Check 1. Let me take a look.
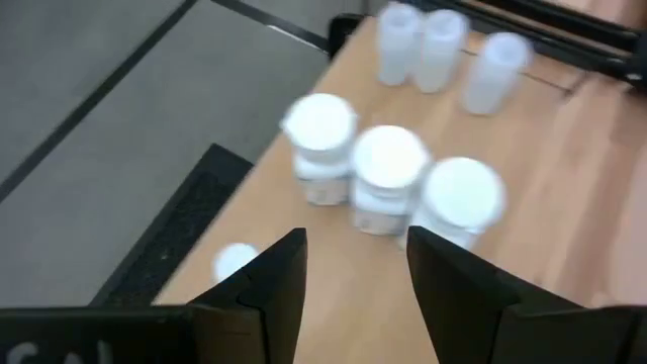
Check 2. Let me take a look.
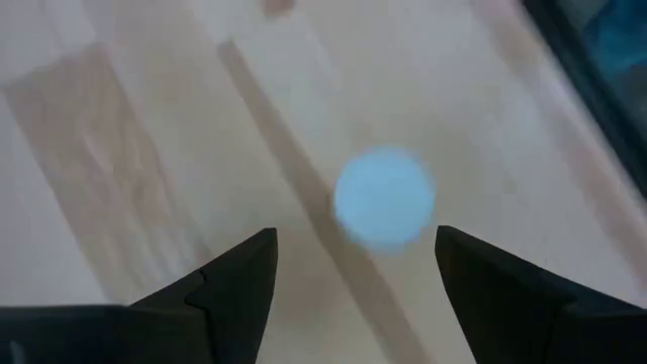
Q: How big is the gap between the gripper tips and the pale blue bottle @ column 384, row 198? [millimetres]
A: 27 mm
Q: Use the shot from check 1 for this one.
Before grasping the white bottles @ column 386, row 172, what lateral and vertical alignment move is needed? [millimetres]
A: 22 mm to the right, 2 mm up
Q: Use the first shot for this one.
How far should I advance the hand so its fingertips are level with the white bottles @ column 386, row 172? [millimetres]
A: 71 mm
